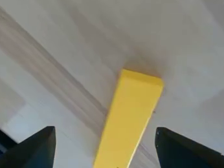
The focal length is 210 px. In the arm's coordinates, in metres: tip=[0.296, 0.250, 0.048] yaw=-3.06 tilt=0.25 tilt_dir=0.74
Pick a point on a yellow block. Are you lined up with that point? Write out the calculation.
Yellow block: pixel (129, 123)
Spot straight below the gripper: (114, 98)
Offset right in the picture: about 0.012 m
Offset up in the picture: about -0.018 m
Picture right, in the arm's axes = (cos(yaw), sin(yaw)) = (cos(-3.06), sin(-3.06)) = (-0.997, -0.082)
Picture up, in the arm's axes = (-sin(yaw), cos(yaw)) = (0.082, -0.997)
Move = offset right * picture right + offset up * picture up = 0.012 * (-0.997, -0.082) + (-0.018) * (0.082, -0.997) = (-0.013, 0.017) m
Target = tip + move = (0.296, 0.250) + (-0.013, 0.017) = (0.283, 0.267) m
Length of the move = sqrt((-0.013)^2 + 0.017^2) = 0.021 m
Lined up (within 0.02 m)? 0.021 >= 0.02, so no
